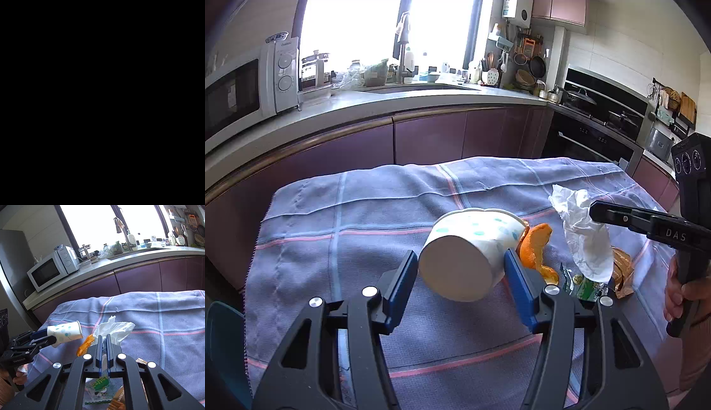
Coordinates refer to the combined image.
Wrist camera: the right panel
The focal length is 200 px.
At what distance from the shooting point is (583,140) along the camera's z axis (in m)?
1.329

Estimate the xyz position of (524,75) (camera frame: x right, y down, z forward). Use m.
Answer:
(0.686, -1.380, 1.670)

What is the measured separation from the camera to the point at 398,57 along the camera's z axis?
0.923 m

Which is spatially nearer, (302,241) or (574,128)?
(302,241)

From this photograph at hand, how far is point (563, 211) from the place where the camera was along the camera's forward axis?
0.184 m

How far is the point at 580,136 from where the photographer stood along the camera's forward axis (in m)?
1.329

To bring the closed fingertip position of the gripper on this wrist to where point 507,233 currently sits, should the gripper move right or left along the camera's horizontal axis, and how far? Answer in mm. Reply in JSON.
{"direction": "right", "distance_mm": 35}

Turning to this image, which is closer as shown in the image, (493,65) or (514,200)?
(514,200)

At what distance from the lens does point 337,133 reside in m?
0.404

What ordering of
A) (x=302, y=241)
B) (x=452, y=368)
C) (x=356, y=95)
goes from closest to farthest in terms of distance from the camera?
1. (x=452, y=368)
2. (x=302, y=241)
3. (x=356, y=95)

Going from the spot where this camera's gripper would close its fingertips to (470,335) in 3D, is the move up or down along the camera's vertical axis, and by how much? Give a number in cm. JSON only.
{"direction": "down", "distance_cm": 7.8}

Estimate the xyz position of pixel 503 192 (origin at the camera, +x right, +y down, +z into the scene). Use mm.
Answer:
(68, -18, 302)

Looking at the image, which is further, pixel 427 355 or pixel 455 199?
pixel 455 199

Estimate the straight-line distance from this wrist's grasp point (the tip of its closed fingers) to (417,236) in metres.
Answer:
0.100

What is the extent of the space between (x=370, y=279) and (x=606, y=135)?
1744 millimetres

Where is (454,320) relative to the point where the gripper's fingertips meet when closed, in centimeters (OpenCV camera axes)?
(-0.5, 6.7, 1.8)

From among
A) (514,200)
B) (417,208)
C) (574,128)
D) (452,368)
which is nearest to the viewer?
(452,368)

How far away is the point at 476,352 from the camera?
125 millimetres

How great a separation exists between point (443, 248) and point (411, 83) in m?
1.162

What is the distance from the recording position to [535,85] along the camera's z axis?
168.2 centimetres

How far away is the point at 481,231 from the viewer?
5.01 inches

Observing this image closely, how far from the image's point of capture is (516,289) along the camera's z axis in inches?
3.61

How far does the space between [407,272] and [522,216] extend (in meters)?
0.211

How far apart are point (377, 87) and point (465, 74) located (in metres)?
0.931

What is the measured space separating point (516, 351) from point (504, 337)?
18 mm

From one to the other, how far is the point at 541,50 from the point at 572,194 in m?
2.281

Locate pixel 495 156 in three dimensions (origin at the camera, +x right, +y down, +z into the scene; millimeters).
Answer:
(211, -289, 1129)
